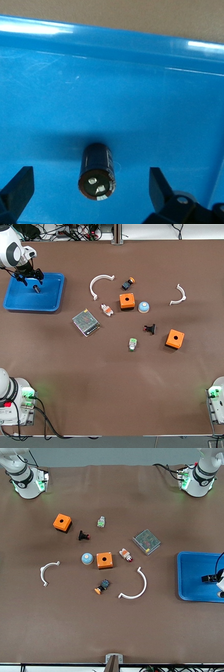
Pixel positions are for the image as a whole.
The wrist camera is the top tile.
Which direction along each gripper axis, and how far, to get the fingertips on the capacitor at column 97, row 171? Round it.
1 cm right, 1 cm up, 1 cm back
